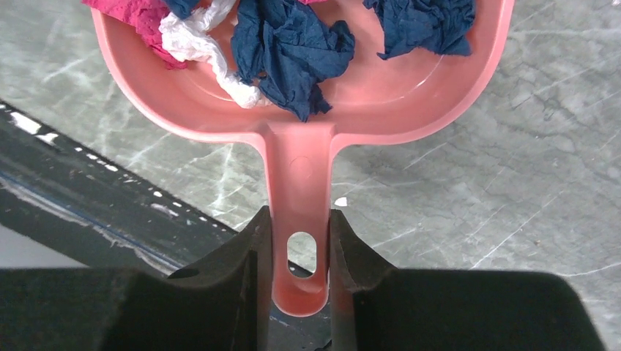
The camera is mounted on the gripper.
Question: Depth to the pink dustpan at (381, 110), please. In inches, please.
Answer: The pink dustpan at (381, 110) sits about 5.3 in away.

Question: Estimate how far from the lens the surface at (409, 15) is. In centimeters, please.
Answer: 11.1 cm or so.

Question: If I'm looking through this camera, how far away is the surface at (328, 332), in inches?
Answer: It's roughly 11.7 in from the lens.

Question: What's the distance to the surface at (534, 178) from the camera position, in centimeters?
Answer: It's 20.3 cm away.

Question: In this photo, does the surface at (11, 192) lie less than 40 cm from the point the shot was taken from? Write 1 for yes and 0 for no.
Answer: 1

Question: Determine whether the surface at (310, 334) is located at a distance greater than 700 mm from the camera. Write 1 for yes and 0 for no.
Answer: 0

